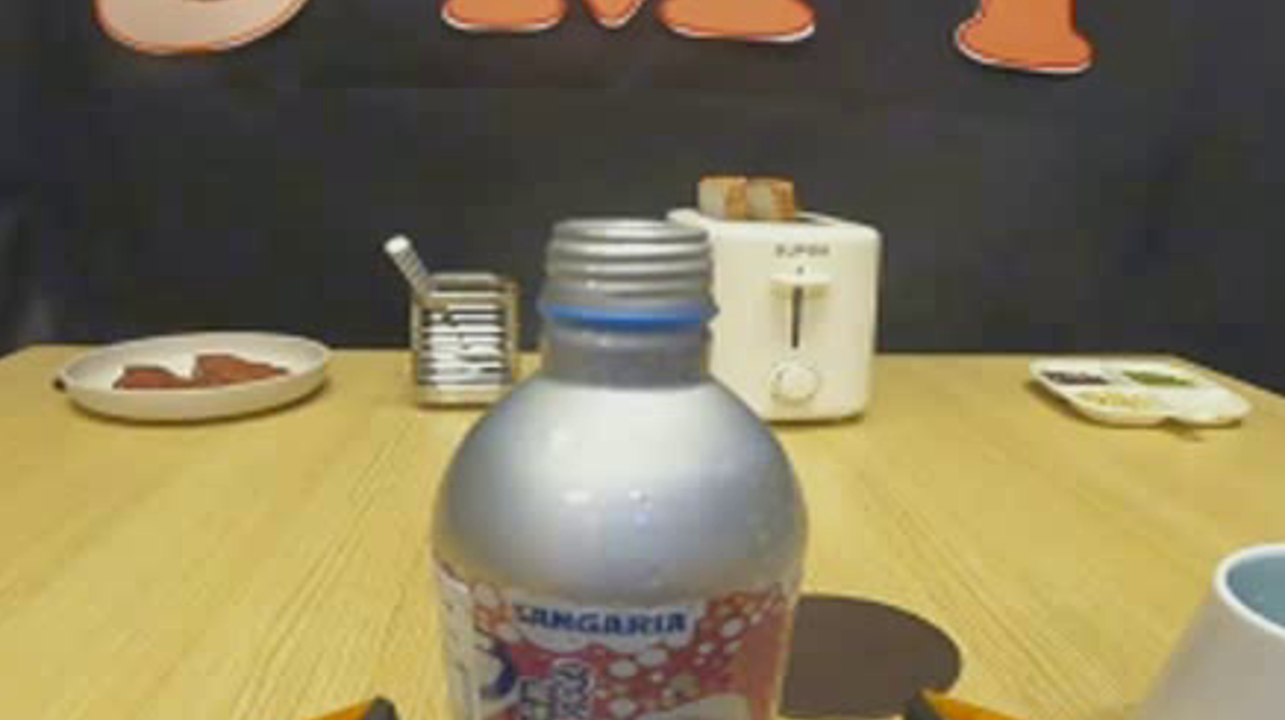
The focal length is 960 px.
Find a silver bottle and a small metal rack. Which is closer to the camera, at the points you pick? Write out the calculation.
Silver bottle: at (616, 609), depth ≈ 15.5 cm
Small metal rack: at (463, 336), depth ≈ 64.9 cm
Comparison: 15.5 < 64.9
Answer: silver bottle
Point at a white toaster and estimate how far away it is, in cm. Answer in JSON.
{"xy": [783, 307], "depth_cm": 61.9}
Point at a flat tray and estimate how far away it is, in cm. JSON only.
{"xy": [1139, 392], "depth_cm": 68.0}
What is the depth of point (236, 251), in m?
0.916
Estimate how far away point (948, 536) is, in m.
0.432
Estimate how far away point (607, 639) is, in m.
0.157
